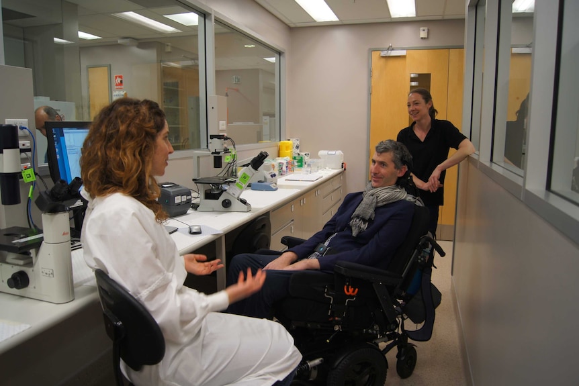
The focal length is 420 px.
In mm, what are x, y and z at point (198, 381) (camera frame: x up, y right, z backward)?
(-534, -257, -1194)

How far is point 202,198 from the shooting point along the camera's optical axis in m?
2.68

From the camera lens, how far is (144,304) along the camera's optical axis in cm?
109

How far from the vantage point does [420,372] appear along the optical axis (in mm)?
2363

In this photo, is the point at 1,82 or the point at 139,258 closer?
the point at 139,258

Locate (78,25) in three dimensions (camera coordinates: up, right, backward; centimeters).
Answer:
(127, -159, -318)

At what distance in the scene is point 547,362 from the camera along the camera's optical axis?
0.94 meters

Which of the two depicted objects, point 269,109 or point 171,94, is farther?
point 269,109

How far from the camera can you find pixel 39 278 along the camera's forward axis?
1.31 m

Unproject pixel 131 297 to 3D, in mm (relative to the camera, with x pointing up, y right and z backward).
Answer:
(-258, -391, -1047)

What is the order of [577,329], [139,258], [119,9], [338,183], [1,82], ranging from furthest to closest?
[338,183]
[119,9]
[1,82]
[139,258]
[577,329]

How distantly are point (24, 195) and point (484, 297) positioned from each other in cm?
198

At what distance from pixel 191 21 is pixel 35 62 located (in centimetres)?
151

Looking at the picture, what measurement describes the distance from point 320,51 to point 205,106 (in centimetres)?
235

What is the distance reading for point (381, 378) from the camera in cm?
197

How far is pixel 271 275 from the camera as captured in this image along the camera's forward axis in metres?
1.84

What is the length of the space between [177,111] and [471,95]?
2.54 meters

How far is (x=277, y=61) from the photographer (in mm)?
5387

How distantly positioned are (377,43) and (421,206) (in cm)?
377

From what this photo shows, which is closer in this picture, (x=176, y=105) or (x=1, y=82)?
(x=1, y=82)

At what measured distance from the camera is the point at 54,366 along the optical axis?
2.10 m

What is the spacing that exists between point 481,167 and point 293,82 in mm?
3764

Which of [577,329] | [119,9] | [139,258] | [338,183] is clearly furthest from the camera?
[338,183]
